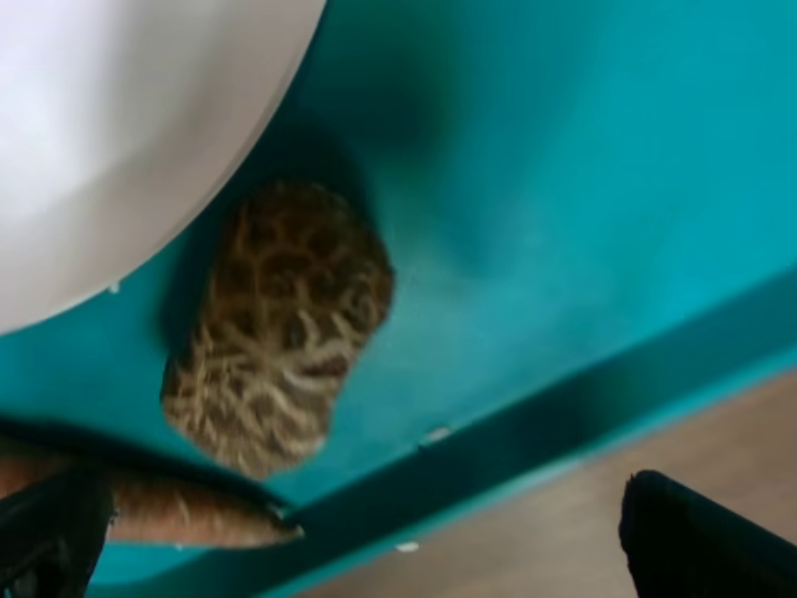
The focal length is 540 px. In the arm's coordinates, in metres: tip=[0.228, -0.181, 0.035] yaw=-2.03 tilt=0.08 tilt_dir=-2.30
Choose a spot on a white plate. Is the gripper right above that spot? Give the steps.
White plate: pixel (50, 123)
Going straight down, the gripper lands at: (351, 356)
Gap right in the picture ≈ -0.054 m
Gap up in the picture ≈ 0.057 m
Picture right, in the arm's axes = (cos(yaw), sin(yaw)) = (cos(-2.03), sin(-2.03)) = (-0.443, -0.896)
Picture up, in the arm's axes = (-sin(yaw), cos(yaw)) = (0.896, -0.443)
Move = gap right × picture right + gap up × picture up = -0.054 × (-0.443, -0.896) + 0.057 × (0.896, -0.443) = (0.075, 0.023) m
Target = tip + move = (0.228, -0.181) + (0.075, 0.023) = (0.303, -0.158) m
Distance to move = √(0.075² + 0.023²) = 0.078 m
Lined up (within 0.02 m)? 0.078 ≥ 0.02, so no
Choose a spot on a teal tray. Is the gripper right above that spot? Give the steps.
Teal tray: pixel (615, 158)
Going straight down, the gripper lands at: (351, 356)
Gap right in the picture ≈ 0.057 m
Gap up in the picture ≈ 0.048 m
Picture right, in the arm's axes = (cos(yaw), sin(yaw)) = (cos(-2.03), sin(-2.03)) = (-0.443, -0.896)
Picture up, in the arm's axes = (-sin(yaw), cos(yaw)) = (0.896, -0.443)
Move = gap right × picture right + gap up × picture up = 0.057 × (-0.443, -0.896) + 0.048 × (0.896, -0.443) = (0.018, -0.072) m
Target = tip + move = (0.228, -0.181) + (0.018, -0.072) = (0.246, -0.253) m
Distance to move = √(0.018² + (-0.072)²) = 0.074 m
Lined up (within 0.02 m)? 0.074 ≥ 0.02, so no
